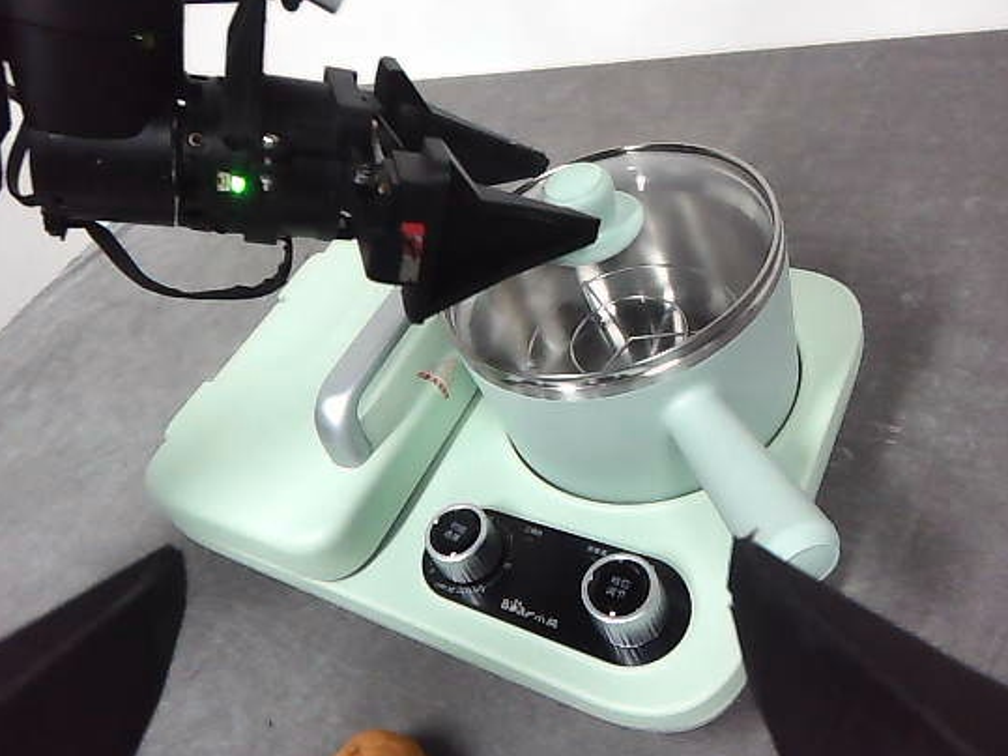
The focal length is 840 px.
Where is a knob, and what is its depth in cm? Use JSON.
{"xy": [621, 586], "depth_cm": 35.4}
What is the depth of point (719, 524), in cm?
37.4
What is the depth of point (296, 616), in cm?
50.0
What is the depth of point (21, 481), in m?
0.697
